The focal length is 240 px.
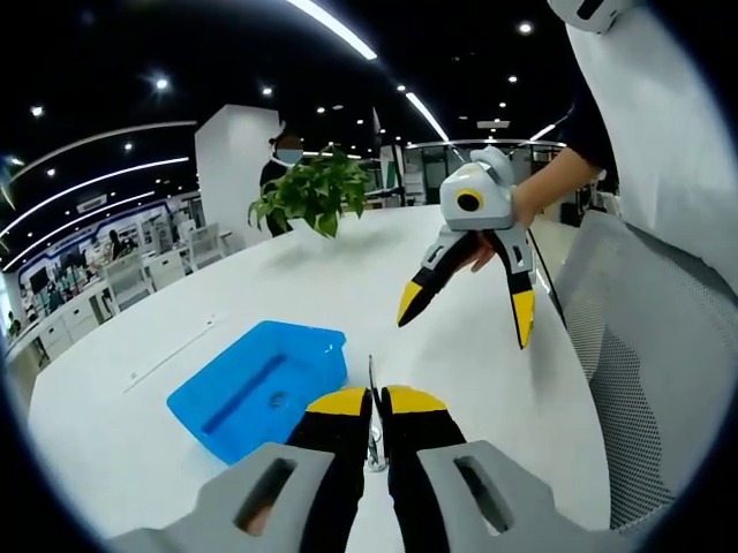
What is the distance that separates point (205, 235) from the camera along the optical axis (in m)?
2.33

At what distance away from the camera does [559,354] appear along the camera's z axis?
0.21m

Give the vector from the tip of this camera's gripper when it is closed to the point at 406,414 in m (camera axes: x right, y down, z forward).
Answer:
(0.008, -0.008, -0.036)

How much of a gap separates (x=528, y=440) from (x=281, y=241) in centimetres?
121.9

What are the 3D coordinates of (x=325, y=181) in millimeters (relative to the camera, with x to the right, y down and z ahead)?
(-132, -264, 622)

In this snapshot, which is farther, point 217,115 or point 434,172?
point 434,172

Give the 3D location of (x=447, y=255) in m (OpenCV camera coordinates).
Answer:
(0.082, -0.025, 0.262)

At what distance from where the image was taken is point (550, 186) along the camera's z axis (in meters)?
0.23

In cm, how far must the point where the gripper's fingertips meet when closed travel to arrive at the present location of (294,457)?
7.1

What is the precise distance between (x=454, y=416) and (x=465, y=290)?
0.844 feet

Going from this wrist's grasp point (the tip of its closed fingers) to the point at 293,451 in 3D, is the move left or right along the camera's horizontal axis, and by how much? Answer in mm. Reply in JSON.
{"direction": "left", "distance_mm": 26}

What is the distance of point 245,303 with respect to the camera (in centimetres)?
47.1

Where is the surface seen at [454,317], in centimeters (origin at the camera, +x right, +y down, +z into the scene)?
(11.4, 5.6, 32.9)

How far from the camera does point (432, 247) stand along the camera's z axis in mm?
280

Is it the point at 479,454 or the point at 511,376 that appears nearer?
the point at 479,454

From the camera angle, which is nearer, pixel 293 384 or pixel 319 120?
pixel 293 384

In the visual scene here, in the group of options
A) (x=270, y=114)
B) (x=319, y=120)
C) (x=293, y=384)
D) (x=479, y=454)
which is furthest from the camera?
(x=319, y=120)

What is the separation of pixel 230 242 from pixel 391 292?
2.96 m

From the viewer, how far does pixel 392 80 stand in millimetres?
2974

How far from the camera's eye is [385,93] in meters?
3.41

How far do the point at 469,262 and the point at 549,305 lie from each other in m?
0.17

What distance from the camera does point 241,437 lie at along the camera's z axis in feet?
0.54

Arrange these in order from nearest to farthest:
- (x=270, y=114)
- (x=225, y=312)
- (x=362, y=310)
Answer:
(x=362, y=310), (x=225, y=312), (x=270, y=114)

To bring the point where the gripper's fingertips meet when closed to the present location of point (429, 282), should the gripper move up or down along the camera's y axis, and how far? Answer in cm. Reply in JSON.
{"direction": "up", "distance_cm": 5.3}

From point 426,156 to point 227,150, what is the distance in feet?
15.01

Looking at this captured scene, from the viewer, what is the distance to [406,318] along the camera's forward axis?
0.25 meters

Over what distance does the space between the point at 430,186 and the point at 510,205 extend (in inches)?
238.39
